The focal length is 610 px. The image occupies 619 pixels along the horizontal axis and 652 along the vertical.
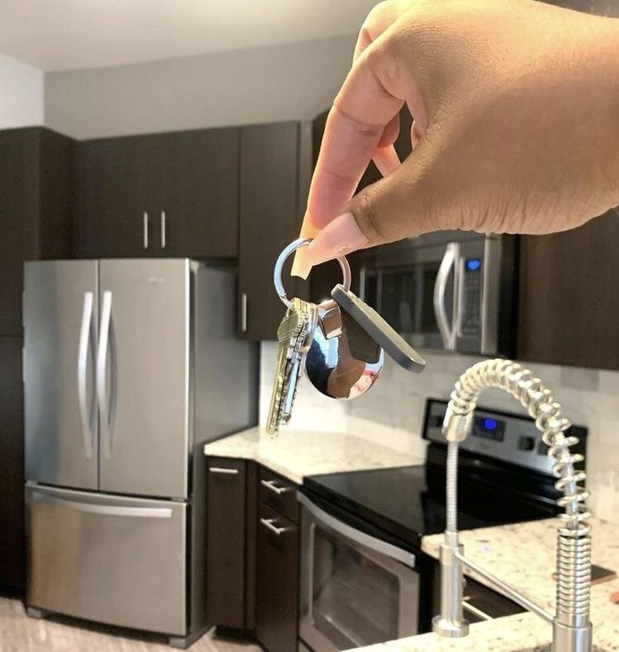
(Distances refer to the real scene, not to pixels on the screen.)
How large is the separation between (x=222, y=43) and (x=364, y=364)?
2904mm

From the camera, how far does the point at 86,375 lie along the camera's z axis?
2.55 metres

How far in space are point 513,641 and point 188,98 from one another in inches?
118

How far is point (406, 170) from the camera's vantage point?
456mm

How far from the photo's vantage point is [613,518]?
170 centimetres

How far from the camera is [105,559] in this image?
101 inches

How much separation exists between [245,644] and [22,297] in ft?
6.02

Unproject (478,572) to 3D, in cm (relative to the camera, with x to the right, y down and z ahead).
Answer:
(24, 35, 87)

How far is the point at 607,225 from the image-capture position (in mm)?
1401

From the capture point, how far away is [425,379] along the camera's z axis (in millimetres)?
2447

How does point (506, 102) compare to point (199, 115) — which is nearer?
point (506, 102)

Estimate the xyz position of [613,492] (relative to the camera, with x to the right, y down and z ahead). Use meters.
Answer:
(0.84, 0.46, 1.69)

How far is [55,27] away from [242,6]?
924 mm

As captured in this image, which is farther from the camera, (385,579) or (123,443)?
(123,443)

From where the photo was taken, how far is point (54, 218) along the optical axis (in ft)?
9.38

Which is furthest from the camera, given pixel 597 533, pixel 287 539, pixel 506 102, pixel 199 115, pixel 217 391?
pixel 199 115

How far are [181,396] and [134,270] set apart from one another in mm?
546

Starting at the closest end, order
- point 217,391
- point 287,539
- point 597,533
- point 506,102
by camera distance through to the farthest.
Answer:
point 506,102
point 597,533
point 287,539
point 217,391

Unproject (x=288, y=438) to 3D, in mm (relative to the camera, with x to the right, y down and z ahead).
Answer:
(-95, 515, 2799)

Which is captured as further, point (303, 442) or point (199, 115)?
point (199, 115)

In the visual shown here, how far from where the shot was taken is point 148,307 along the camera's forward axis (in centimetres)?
247

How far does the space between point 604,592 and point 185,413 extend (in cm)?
166

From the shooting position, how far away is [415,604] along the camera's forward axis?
1.54 metres
